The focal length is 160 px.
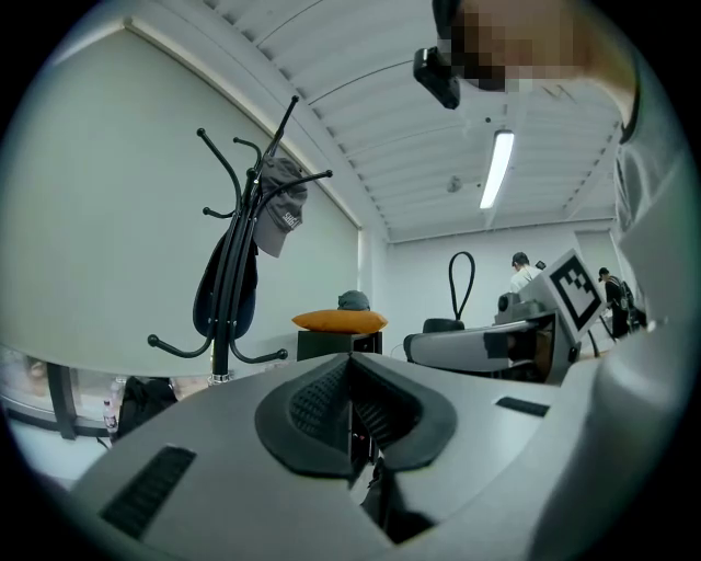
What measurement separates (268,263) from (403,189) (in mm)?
1975

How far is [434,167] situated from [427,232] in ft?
4.43

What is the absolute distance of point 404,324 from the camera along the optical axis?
2.64m

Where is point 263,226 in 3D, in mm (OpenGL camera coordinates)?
(-215, 127, -381)

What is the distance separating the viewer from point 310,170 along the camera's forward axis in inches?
57.79

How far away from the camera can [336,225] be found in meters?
1.95

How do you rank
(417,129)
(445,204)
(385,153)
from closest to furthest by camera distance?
1. (417,129)
2. (385,153)
3. (445,204)

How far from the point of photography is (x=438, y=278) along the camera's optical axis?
102.56 inches

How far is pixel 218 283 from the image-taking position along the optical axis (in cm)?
28.5

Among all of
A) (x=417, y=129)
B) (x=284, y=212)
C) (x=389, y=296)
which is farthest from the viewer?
(x=389, y=296)

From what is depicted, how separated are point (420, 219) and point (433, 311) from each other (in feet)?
5.20

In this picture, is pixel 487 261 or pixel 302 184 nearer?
pixel 302 184

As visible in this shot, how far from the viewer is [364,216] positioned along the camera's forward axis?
2.37 metres

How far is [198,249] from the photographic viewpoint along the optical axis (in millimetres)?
681

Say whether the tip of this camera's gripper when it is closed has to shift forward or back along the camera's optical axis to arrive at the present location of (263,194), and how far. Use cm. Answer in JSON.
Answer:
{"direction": "forward", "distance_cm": 26.4}

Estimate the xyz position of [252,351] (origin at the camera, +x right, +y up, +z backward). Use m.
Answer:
(-0.599, -0.468, -0.893)

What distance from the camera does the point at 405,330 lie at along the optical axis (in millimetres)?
2607

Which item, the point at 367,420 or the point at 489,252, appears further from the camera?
the point at 489,252

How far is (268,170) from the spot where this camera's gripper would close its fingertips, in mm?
467

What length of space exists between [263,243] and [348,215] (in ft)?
6.53

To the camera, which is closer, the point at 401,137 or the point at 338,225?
the point at 401,137

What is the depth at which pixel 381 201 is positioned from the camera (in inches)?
91.67

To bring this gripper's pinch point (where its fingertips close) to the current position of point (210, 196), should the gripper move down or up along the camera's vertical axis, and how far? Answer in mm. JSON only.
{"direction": "up", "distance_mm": 510}

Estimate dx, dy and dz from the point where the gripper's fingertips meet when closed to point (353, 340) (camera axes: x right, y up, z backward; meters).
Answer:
(0.015, -0.270, -0.689)

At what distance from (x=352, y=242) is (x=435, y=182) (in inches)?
55.28

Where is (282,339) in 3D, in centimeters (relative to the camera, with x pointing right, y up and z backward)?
(-48.4, -45.9, -111.0)

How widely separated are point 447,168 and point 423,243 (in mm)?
1481
